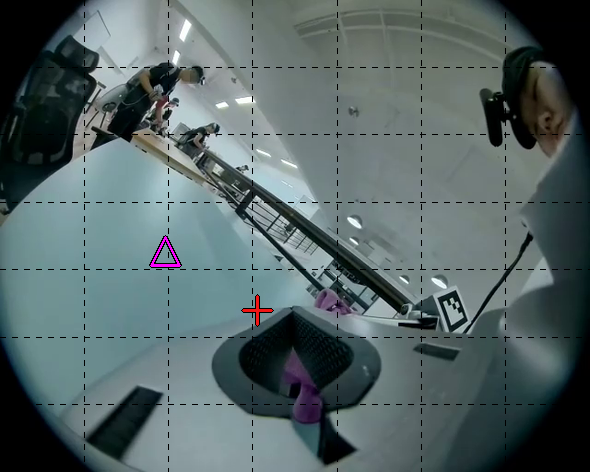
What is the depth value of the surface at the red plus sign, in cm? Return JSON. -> {"answer_cm": 29.2}
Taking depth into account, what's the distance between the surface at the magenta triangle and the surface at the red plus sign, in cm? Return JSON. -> {"answer_cm": 23.6}
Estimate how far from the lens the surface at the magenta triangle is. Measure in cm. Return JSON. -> {"answer_cm": 22.1}
